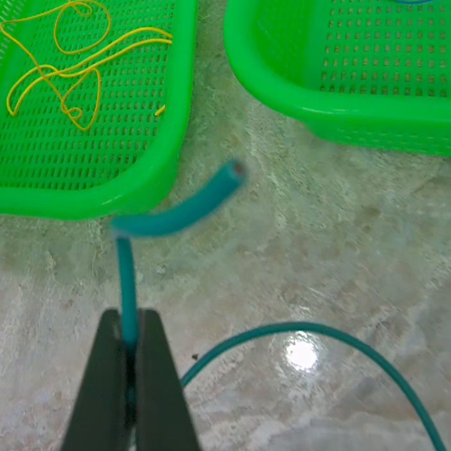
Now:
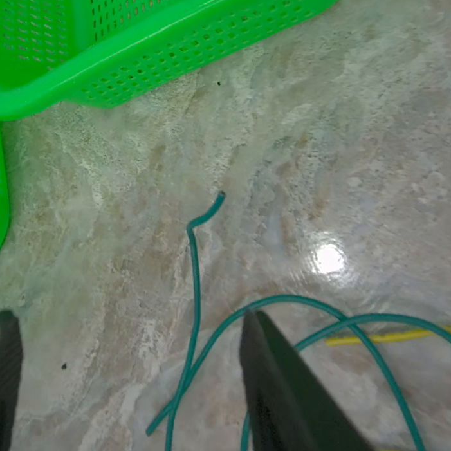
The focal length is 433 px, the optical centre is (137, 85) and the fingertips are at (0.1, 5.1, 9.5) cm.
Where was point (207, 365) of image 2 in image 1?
out of view
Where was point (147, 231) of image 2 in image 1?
[332, 282]
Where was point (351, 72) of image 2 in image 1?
out of view
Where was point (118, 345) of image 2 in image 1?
[265, 372]
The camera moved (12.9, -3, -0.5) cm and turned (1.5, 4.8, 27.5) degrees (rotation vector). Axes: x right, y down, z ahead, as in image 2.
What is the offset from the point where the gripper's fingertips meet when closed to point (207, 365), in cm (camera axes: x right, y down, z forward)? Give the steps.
Match in image 1: out of view, so can't triangulate
Depth ≈ 22.6 cm
Right of the camera ≈ 3.7 cm
Down from the camera ≈ 13.6 cm
From the fingertips = (right, down, depth) − fingertips = (3.7, 13.6, 22.6) − (0.1, 5.1, 9.5) = (3.6, 8.5, 13.1) cm
Would the fingertips close on that exact spot? no
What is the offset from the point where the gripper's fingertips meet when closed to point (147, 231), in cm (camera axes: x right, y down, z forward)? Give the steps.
Match in image 1: (332, 282)
Lens distortion: small
With the camera's turn undone = (332, 282) rotated by (-1.5, -4.8, -27.5) degrees = (361, 186)
Parallax in x = 361 − 147 = 214 px
Pixels from centre = 361 − 137 = 224 px
Depth = (focal length × move right − pixels from centre × move ahead) / parallax = (433 × 12.9 − 224 × (-0.5)) / 214 = (5585.7 − (-112)) / 214 = 5697.7 / 214 = 26.6 cm
Right of the camera ≈ 0.6 cm
Down from the camera ≈ 8.3 cm
From the fingertips = (right, down, depth) − fingertips = (0.6, 8.3, 26.6) − (0.1, 5.1, 9.5) = (0.5, 3.2, 17.1) cm
Would the fingertips close on that exact spot? no
